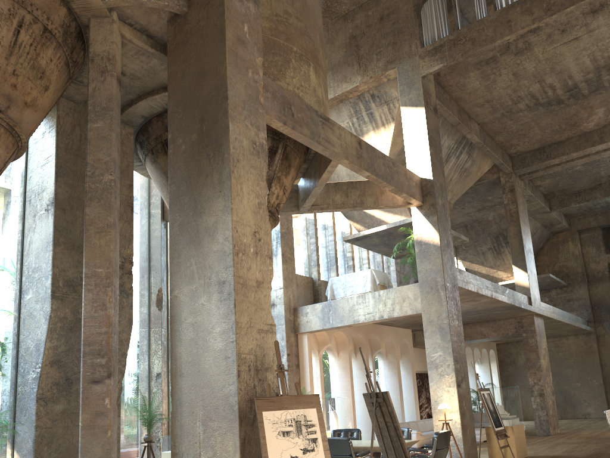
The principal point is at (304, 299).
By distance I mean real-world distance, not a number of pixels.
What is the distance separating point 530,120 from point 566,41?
3.63 meters

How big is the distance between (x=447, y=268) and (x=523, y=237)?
750 cm

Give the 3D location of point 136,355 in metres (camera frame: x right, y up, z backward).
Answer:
(-14.24, -4.66, -44.15)

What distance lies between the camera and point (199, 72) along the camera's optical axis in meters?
6.25

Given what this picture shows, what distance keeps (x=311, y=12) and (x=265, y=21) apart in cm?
137

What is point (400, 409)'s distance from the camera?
57.5 ft

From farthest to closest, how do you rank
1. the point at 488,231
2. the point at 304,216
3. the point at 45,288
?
1. the point at 304,216
2. the point at 488,231
3. the point at 45,288

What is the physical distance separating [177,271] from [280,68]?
4404mm

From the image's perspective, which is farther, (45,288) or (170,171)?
(45,288)

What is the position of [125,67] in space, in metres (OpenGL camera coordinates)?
(-2.63, 3.42, -7.70)

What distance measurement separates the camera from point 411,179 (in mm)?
11551

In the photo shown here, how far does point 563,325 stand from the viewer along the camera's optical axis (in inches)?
810

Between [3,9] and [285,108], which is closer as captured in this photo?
[3,9]

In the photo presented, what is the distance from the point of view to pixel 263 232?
5.95m

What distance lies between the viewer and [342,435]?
10.7 meters

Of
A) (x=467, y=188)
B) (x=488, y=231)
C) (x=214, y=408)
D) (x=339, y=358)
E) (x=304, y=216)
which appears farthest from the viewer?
(x=304, y=216)

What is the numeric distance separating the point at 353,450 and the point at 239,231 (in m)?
4.28

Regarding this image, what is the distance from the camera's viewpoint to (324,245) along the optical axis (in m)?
55.1

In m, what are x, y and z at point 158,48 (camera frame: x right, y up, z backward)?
(-2.02, 3.47, -7.22)

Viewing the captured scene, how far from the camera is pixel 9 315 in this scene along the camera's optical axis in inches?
1501

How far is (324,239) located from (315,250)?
129ft

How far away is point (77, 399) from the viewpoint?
7889mm

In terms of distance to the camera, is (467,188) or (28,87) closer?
(28,87)
